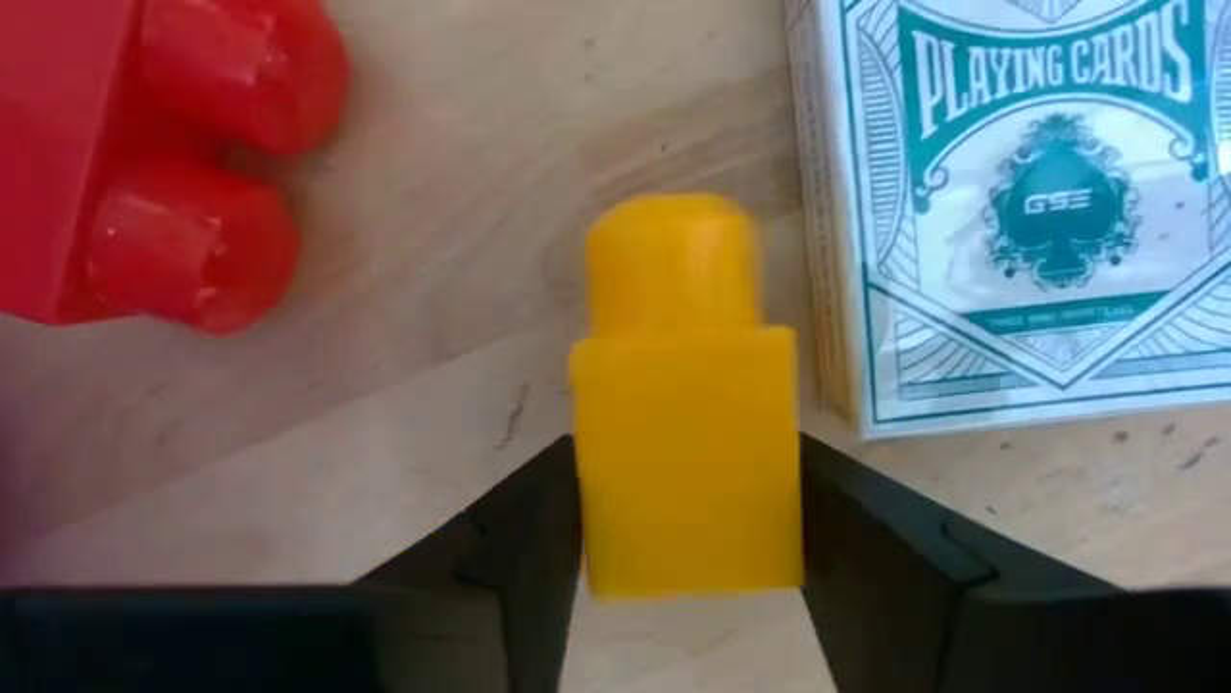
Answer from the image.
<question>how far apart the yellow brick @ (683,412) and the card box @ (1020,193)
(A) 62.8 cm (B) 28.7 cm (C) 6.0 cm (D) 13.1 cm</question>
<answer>C</answer>
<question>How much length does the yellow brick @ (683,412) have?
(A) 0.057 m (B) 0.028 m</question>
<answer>A</answer>
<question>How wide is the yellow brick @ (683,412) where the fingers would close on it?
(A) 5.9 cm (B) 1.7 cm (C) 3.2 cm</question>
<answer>C</answer>
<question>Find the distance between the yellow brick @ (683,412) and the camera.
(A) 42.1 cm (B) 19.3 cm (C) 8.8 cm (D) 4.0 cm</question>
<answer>C</answer>
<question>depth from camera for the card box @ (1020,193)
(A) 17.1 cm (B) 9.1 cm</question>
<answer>B</answer>
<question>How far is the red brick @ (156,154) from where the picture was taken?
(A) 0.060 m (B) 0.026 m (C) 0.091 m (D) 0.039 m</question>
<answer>C</answer>
